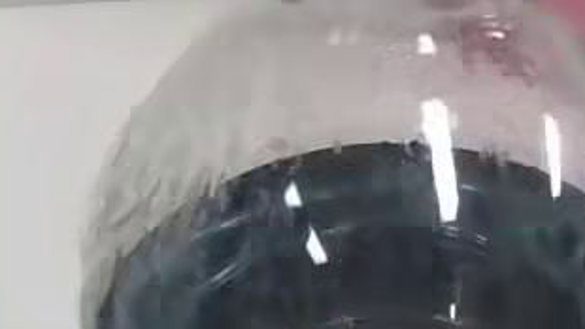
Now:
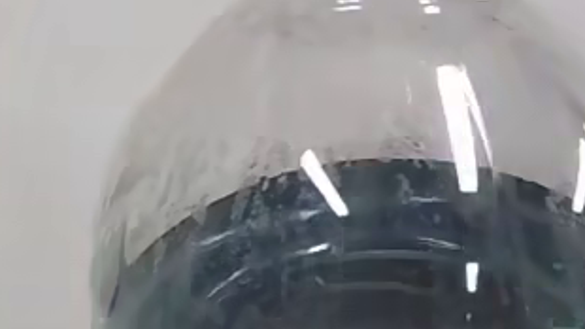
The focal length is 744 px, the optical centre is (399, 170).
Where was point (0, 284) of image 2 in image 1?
out of view
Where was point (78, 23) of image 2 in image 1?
out of view
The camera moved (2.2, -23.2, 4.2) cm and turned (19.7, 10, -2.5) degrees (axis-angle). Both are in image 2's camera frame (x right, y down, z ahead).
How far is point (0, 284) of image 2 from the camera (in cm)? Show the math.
Same point in image 1: out of view, so can't triangulate
Depth ≈ 36.0 cm
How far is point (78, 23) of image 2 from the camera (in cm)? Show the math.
Same point in image 1: out of view, so can't triangulate
Depth ≈ 34.4 cm
